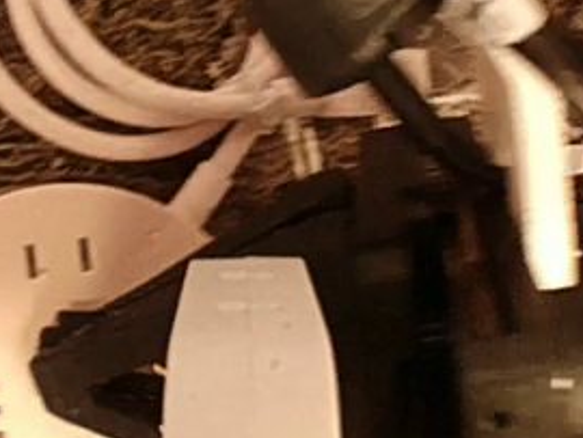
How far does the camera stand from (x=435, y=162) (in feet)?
0.45

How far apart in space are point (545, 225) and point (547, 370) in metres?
0.03

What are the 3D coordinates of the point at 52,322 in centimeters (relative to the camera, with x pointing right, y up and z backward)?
(-5.4, -2.4, -16.2)

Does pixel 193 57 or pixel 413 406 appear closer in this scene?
pixel 413 406

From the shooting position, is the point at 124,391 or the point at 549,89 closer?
the point at 549,89

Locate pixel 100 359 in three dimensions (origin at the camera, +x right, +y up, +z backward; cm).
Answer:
(-3.8, -2.9, -14.4)

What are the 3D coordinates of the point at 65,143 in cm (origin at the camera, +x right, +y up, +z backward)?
(-5.9, 1.9, -18.5)

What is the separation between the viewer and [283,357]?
0.07 metres

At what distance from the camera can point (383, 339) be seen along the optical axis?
112mm

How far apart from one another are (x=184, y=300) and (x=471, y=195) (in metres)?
0.06

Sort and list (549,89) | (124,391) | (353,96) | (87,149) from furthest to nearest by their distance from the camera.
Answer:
(353,96) > (87,149) > (124,391) > (549,89)

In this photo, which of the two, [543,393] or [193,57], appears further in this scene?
[193,57]

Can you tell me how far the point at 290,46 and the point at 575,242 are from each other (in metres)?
0.06

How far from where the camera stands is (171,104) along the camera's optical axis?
0.19m

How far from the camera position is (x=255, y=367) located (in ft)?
0.24

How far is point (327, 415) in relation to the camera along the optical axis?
0.229 feet

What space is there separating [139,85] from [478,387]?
0.12 metres

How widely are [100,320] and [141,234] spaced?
0.03 m

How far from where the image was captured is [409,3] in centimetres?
10.2

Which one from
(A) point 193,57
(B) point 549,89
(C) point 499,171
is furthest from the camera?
(A) point 193,57

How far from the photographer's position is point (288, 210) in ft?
0.47

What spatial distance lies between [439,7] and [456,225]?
3.9 cm

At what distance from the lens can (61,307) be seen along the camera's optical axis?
0.535 ft
